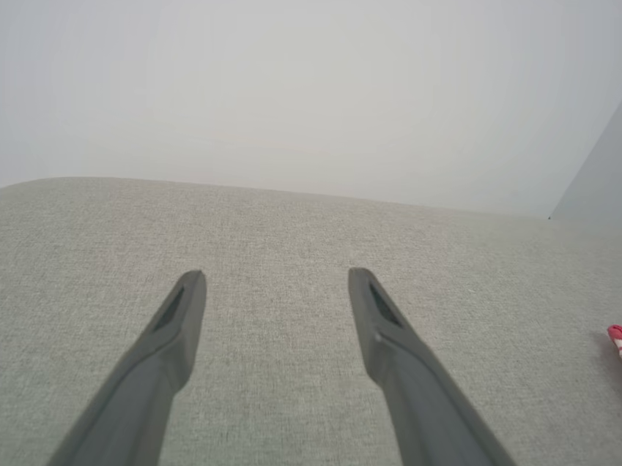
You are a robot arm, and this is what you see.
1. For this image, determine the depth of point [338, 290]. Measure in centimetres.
27.6 cm.
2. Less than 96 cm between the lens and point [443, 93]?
Yes.
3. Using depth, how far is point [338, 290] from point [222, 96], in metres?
0.388 m.
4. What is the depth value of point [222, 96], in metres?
0.528 m.
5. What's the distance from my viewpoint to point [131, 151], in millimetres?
552 mm.
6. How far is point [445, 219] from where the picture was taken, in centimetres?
41.8 cm.
